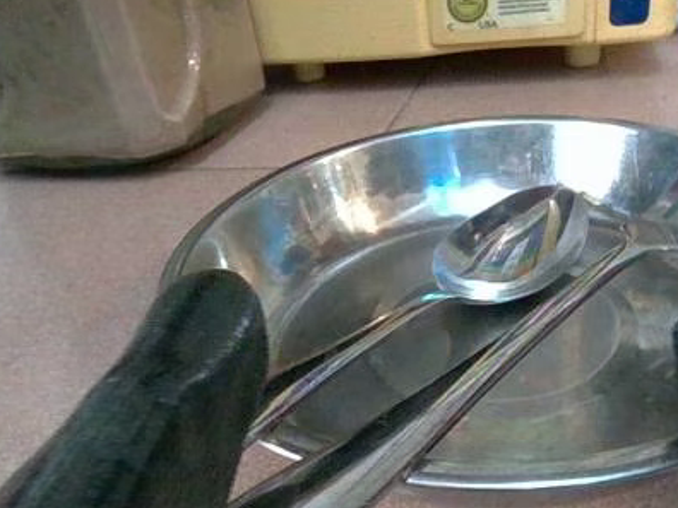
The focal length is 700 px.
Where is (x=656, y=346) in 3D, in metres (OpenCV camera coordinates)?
(0.078, 0.023, 0.161)

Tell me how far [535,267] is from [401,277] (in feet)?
0.131

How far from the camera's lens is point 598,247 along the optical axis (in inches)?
7.45

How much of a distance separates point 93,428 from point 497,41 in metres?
0.317

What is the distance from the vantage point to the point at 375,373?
170 millimetres

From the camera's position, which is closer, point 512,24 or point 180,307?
point 180,307

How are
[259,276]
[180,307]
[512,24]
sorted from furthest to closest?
[512,24]
[259,276]
[180,307]

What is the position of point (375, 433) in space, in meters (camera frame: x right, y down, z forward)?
(0.006, 0.028, 0.106)

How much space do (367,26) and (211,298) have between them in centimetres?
29.2

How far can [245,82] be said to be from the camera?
0.355 meters

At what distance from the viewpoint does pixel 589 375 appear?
15.9cm

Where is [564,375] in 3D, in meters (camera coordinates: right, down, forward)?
(0.054, 0.029, 0.160)

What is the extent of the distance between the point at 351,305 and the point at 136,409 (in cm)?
12.6

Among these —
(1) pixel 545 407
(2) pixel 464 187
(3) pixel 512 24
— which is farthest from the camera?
(3) pixel 512 24

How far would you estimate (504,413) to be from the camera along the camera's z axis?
0.504ft

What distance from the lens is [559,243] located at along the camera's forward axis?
0.595 feet

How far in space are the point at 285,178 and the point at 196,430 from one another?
14.3 cm

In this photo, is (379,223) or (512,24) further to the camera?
(512,24)

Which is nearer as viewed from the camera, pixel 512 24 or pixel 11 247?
pixel 11 247

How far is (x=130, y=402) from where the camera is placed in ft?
0.232

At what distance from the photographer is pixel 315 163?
217mm

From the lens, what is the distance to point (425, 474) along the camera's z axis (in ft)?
0.368

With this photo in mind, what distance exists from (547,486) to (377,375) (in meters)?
0.067
